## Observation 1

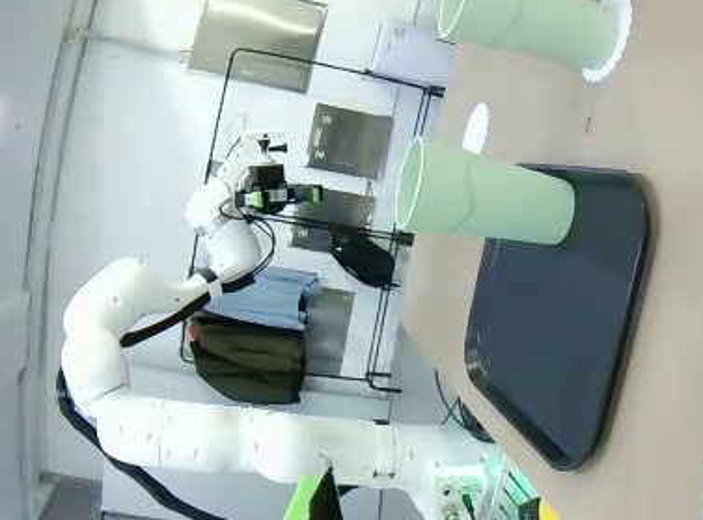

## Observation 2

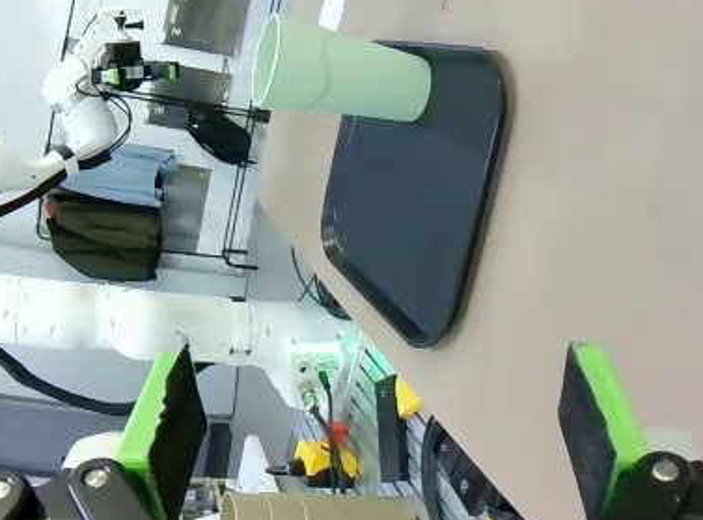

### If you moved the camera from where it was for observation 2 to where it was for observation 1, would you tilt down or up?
up

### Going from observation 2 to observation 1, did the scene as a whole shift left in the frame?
no

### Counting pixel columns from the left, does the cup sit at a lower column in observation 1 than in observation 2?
no

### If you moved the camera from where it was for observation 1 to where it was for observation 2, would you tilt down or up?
down

